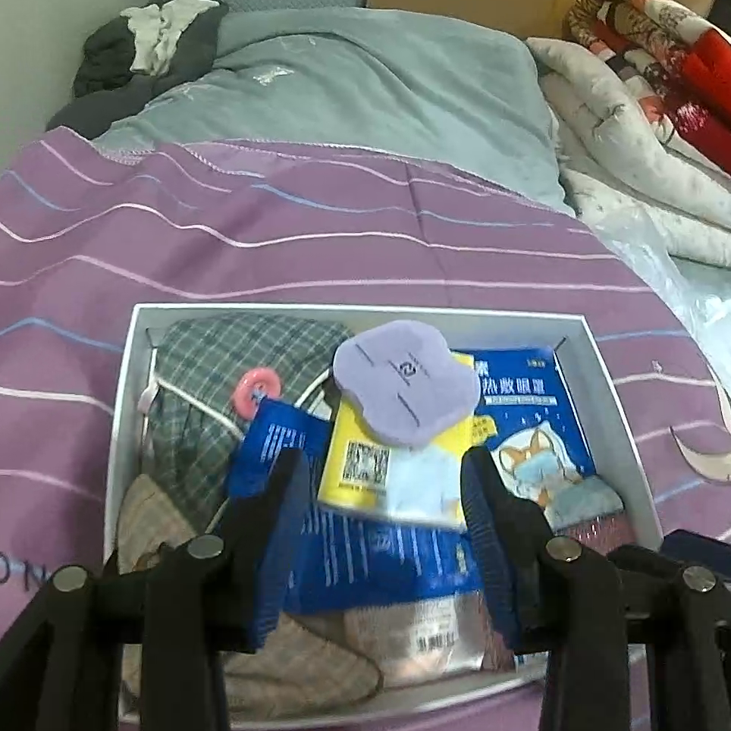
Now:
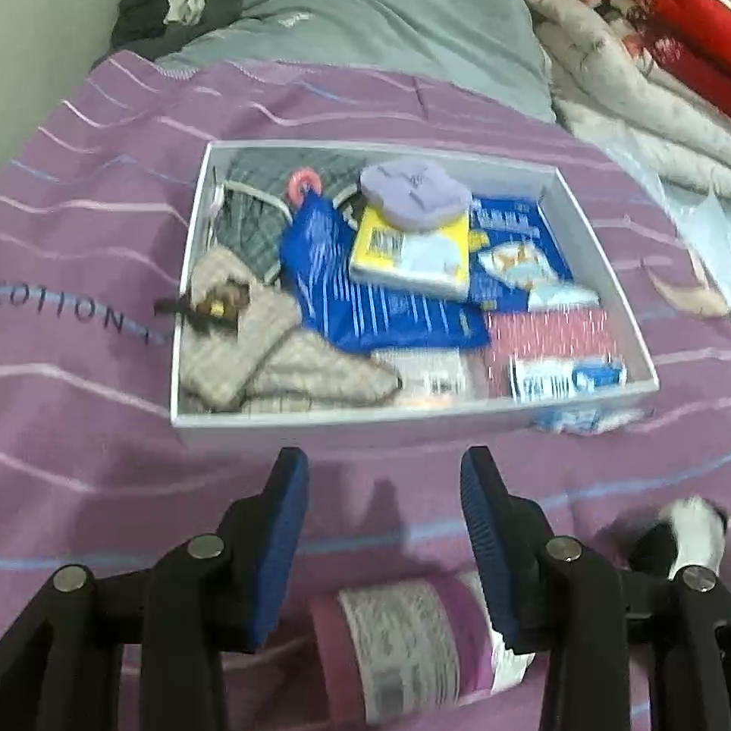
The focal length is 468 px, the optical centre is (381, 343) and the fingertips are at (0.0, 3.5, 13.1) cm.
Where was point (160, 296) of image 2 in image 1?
[85, 541]
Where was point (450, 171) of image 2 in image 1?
[450, 336]
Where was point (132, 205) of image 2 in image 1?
[46, 393]
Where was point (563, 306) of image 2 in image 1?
[582, 522]
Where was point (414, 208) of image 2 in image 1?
[403, 420]
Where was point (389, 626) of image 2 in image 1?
out of view
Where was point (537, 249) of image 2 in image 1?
[553, 429]
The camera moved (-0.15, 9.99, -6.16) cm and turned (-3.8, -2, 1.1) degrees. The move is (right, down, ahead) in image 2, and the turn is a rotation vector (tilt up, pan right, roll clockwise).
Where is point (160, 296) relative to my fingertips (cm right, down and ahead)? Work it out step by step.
Match in image 1: (85, 541)
Lens distortion: too large to triangulate
Depth ≈ 23.3 cm
Right of the camera ≈ -12.0 cm
Down from the camera ≈ -2.5 cm
From the fingertips = (right, down, depth) − fingertips = (-12.0, -2.5, 23.3) − (0.0, 3.5, 13.1) = (-12.0, -6.0, 10.2) cm
Between the fingers? no
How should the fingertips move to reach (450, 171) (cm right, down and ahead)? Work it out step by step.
Match in image 1: (450, 336)
Lens distortion: too large to triangulate
Depth ≈ 32.7 cm
Right of the camera ≈ 5.1 cm
Down from the camera ≈ -12.7 cm
From the fingertips = (right, down, depth) − fingertips = (5.1, -12.7, 32.7) − (0.0, 3.5, 13.1) = (5.1, -16.2, 19.6) cm
Between the fingers? no
